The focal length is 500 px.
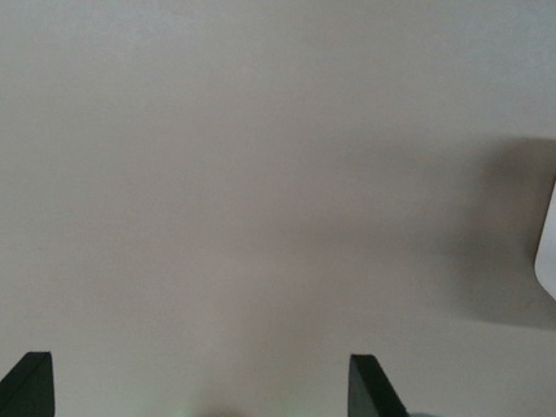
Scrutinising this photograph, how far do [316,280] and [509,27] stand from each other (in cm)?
39.5

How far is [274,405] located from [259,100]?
1.466 feet

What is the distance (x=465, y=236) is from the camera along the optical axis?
0.686m

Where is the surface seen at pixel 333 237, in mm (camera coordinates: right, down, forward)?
(73, 39, 685)

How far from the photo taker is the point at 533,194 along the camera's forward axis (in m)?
0.671

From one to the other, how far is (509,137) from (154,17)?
1.537 ft

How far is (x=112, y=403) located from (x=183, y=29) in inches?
21.95

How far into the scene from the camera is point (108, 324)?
0.717 meters

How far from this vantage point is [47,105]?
0.631 m

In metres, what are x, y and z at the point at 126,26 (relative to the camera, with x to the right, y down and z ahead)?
(-0.190, -0.228, 0.607)

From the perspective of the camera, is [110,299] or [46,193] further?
[110,299]

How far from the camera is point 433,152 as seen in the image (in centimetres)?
65.5

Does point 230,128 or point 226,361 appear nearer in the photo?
point 230,128

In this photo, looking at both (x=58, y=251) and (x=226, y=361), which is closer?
(x=58, y=251)

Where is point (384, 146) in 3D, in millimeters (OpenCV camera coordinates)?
(134, -79, 653)

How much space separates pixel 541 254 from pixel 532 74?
0.742ft

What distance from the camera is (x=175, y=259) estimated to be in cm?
69.1

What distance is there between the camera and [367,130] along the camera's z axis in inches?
25.45

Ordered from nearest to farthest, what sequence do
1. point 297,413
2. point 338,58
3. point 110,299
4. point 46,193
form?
point 338,58 → point 46,193 → point 110,299 → point 297,413

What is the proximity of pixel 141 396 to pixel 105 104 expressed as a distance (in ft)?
1.434

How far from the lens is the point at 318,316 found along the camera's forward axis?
0.715m

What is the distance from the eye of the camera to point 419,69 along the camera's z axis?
628 millimetres

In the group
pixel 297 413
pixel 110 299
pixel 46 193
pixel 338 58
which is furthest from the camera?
pixel 297 413
